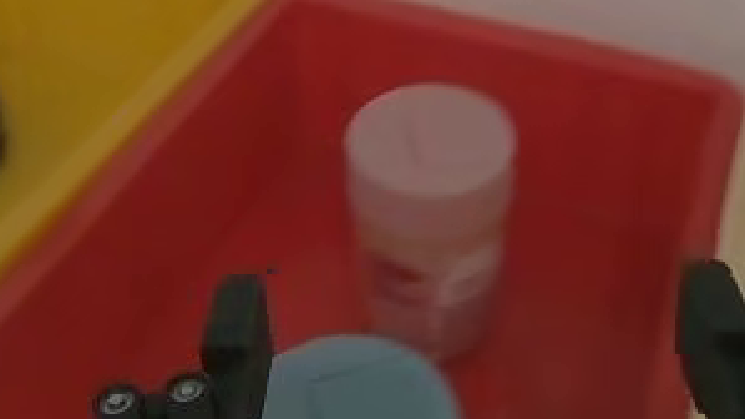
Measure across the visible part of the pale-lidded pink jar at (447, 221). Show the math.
Physical size ≈ 4.7 cm
Endpoints: (355, 221), (504, 221)
Size in the image = 504 − 355 = 149 px
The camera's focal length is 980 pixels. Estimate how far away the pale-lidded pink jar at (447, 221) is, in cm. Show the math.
Distance from the camera = focal length × physical size / size in the image = 980 × 4.7 / 149 = 30.9 cm
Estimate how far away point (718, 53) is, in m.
0.412
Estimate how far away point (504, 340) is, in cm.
35.2
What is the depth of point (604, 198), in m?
0.389
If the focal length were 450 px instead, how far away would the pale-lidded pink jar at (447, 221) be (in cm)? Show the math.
Distance from the camera = focal length × physical size / size in the image = 450 × 4.7 / 149 = 14.2 cm
